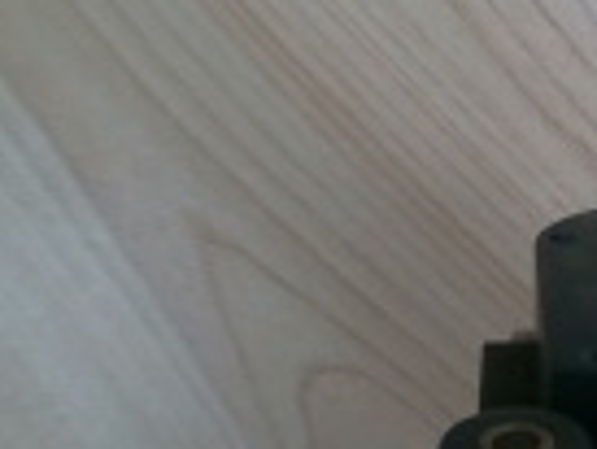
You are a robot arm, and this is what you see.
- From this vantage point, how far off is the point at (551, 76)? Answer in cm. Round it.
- approx. 15 cm
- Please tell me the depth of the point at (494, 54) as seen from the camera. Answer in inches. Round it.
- approx. 6 in
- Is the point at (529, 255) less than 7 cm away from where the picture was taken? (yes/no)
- no
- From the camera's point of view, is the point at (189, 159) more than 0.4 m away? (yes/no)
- no
